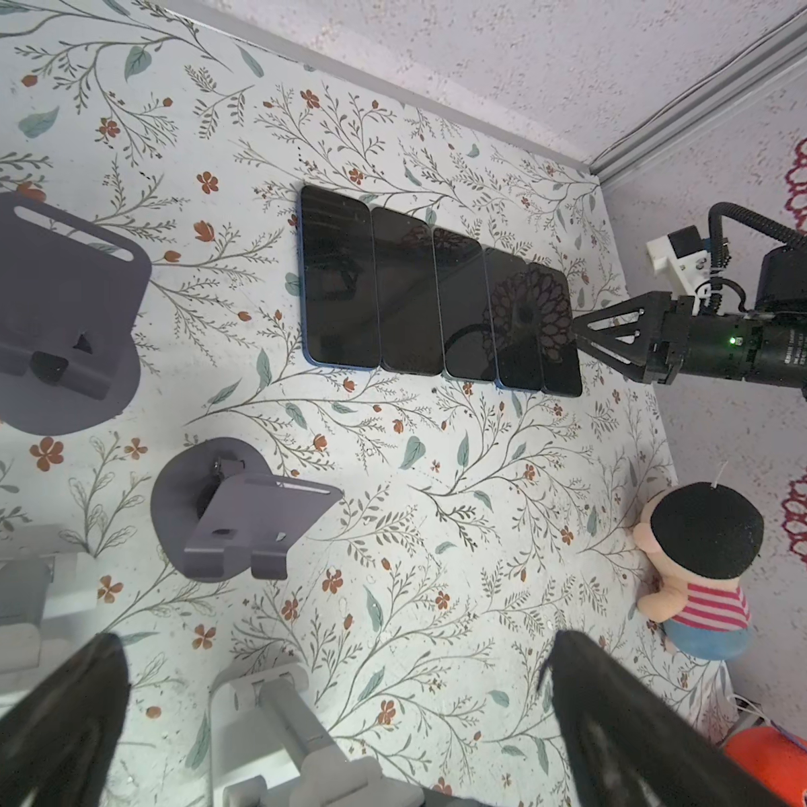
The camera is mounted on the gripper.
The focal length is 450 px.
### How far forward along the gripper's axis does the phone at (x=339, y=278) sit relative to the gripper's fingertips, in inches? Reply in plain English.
In the pointing direction, the distance still to close between the jaws and the phone at (x=339, y=278) is 12.6 inches.

